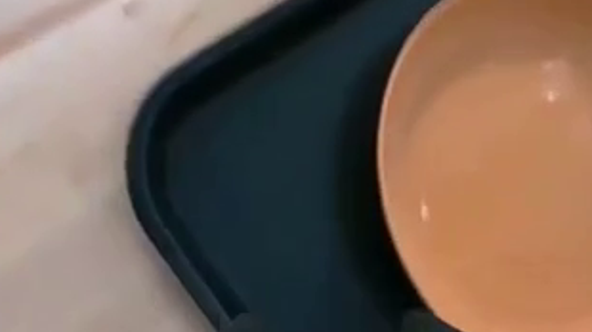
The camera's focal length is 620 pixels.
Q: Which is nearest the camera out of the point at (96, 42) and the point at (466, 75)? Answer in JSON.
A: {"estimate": "point at (96, 42)"}
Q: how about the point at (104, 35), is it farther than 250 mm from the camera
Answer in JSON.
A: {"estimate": true}
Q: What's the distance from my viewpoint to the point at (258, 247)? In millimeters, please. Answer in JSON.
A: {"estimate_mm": 337}
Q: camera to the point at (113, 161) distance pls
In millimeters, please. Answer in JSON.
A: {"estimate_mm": 326}
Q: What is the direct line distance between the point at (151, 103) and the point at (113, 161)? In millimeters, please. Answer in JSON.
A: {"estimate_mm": 38}
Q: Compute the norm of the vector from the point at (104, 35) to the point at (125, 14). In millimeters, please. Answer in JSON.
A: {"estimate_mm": 17}
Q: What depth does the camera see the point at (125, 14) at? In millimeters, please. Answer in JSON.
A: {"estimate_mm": 347}
